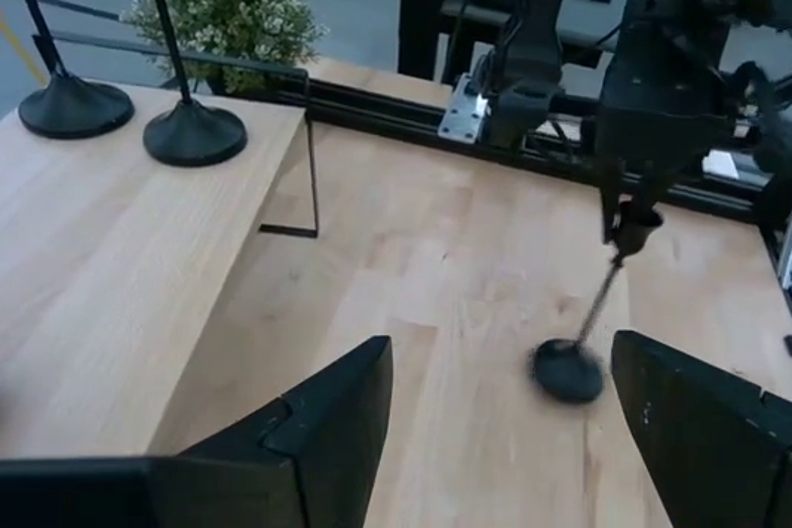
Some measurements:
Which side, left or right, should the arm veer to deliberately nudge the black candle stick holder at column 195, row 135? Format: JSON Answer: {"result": "left"}
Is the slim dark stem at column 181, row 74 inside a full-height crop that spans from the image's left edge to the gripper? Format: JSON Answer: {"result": "yes"}
